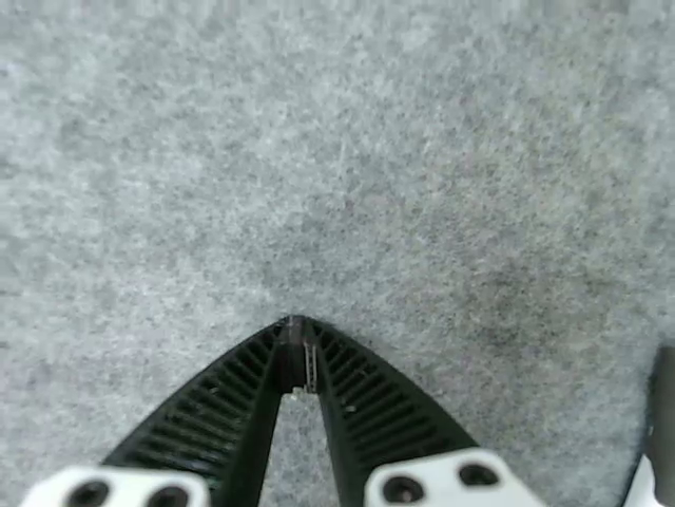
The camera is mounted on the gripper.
The range from the camera to the spot at x=150, y=238 is 0.111 m.
In camera coordinates, the spot at x=520, y=343 has a depth of 0.124 m.
Looking through the camera, the spot at x=127, y=482 is about 0.072 m away.
The distance of the spot at x=150, y=238 from the spot at x=522, y=305 is about 0.092 m.
